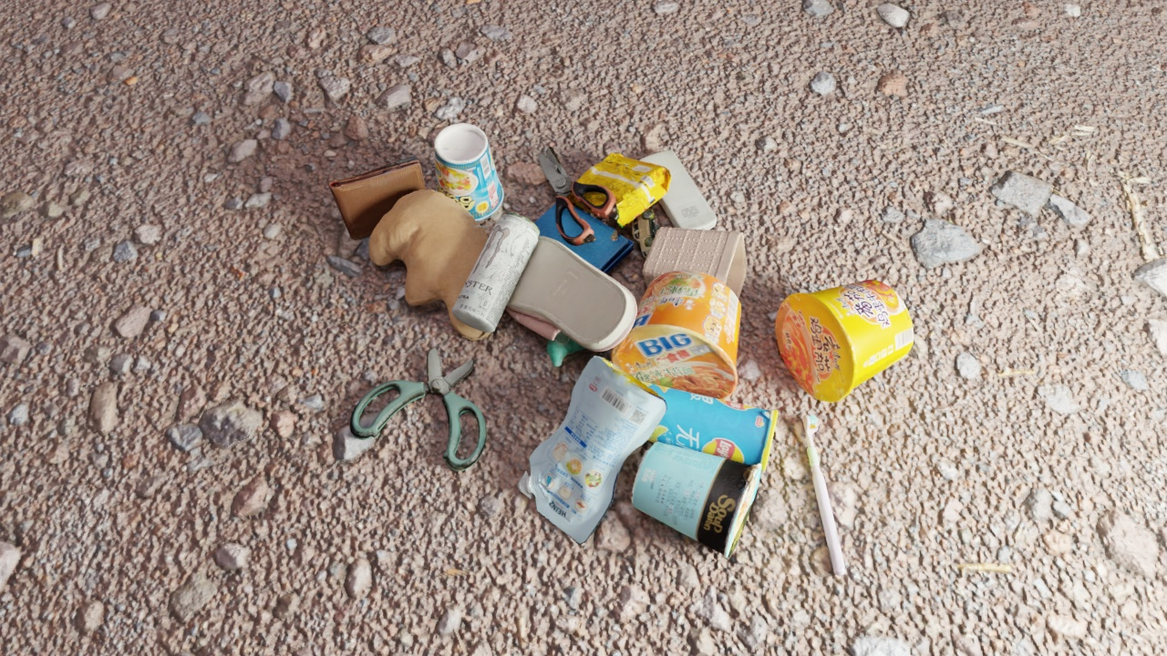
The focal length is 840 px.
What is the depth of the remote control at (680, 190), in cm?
119.3
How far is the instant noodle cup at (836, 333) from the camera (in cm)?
101.4
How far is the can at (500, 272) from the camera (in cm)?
104.3
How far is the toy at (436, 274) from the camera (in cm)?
109.5
